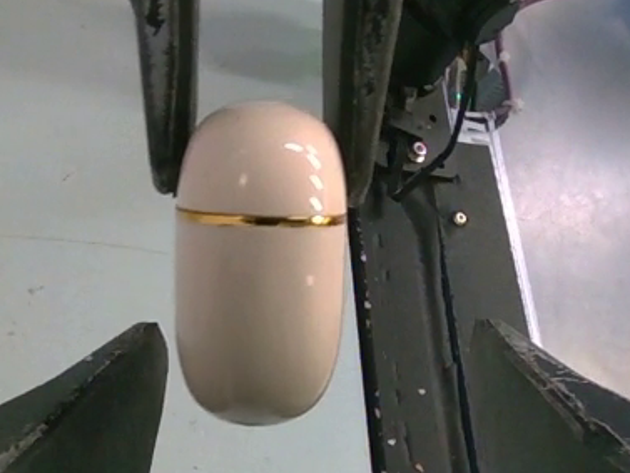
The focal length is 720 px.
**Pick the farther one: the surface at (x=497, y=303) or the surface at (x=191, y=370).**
surface at (x=497, y=303)

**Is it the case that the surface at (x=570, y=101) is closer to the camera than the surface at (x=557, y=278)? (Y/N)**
N

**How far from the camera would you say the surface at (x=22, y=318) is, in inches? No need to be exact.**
14

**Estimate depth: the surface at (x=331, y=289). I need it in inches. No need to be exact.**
4

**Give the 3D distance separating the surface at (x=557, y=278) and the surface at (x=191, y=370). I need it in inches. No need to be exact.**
18

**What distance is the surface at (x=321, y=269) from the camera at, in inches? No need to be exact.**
3

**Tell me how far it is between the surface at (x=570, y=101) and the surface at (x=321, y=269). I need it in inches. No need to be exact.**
23

